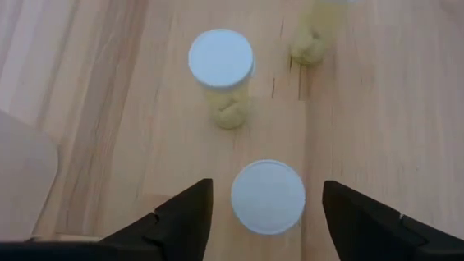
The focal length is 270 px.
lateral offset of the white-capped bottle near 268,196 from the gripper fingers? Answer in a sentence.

In the left-right direction, the white-capped bottle near 268,196 is displaced from the claw by 0.3 cm left.

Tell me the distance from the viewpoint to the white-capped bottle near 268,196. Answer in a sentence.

The camera sees the white-capped bottle near 268,196 at a depth of 9.5 cm.

